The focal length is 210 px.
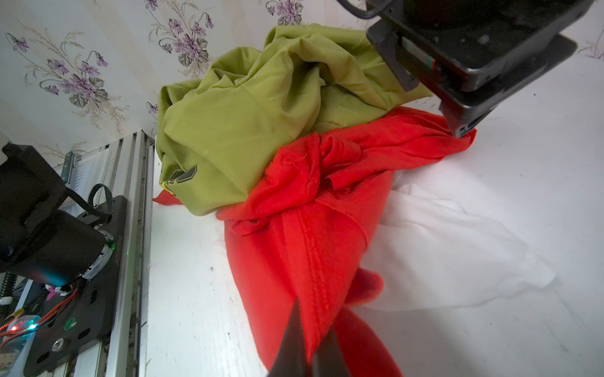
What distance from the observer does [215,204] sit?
0.635 feet

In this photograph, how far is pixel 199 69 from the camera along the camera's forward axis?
472mm

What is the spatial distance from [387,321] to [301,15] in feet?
1.943

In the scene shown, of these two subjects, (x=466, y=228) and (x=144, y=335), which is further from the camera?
(x=144, y=335)

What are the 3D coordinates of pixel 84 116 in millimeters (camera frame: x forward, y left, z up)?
(428, 448, 134)

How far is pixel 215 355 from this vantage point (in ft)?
0.586

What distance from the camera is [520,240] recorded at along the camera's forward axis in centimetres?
18.9

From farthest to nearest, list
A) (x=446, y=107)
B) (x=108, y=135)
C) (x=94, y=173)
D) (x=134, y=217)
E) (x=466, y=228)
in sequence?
(x=108, y=135), (x=94, y=173), (x=134, y=217), (x=466, y=228), (x=446, y=107)

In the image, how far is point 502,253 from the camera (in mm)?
163

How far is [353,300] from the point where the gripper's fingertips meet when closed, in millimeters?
89

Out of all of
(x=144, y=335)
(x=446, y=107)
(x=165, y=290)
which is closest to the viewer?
(x=446, y=107)

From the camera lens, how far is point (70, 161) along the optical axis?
0.424 m

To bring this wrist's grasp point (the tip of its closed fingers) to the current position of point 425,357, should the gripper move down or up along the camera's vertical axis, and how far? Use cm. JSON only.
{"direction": "down", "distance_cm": 6.6}

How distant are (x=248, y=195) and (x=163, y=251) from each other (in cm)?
16.3

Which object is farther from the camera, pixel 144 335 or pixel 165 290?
pixel 165 290

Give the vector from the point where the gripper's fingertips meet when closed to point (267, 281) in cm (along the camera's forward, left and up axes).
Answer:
(7.7, 3.0, -2.1)

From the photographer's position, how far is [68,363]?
19.9 cm

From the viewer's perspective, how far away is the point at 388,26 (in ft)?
0.495

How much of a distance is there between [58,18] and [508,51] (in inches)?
23.32

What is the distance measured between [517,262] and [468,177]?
107 millimetres

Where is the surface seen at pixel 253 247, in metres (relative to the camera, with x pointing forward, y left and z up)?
(0.193, 0.048, -0.052)

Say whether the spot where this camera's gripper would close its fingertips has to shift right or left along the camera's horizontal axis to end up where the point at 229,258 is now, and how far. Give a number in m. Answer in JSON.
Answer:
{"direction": "left", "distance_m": 0.075}

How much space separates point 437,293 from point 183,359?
21.9 centimetres

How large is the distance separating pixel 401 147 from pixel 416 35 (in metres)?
0.127

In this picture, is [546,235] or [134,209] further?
[134,209]

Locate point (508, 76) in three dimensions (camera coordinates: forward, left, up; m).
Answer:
(0.116, -0.111, 0.057)

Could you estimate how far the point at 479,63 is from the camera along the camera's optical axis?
10.3 cm
